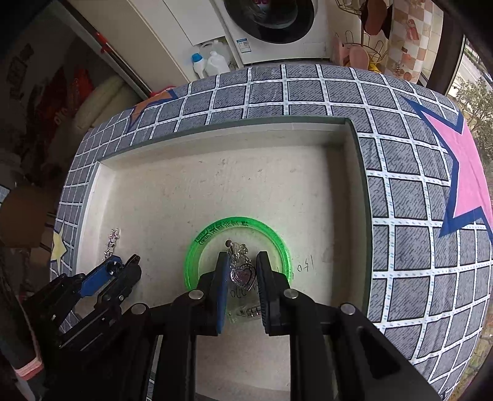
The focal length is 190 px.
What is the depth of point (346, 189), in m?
0.124
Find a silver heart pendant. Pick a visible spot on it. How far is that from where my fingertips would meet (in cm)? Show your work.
Where the fingertips would meet: at (242, 263), depth ≈ 12.9 cm
Silver heart pendant: at (243, 274), depth ≈ 12.3 cm
Forward = object depth - fingertip depth = 12.3 - 12.9 = -0.6 cm
Right of the fingertips ≈ 0.1 cm
Down from the fingertips ≈ 0.7 cm
Total distance = sqrt(forward^2 + right^2 + down^2) = sqrt((-0.6)^2 + 0.1^2 + 0.7^2) = 0.9 cm
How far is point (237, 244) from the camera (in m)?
0.135
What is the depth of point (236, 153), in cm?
16.3
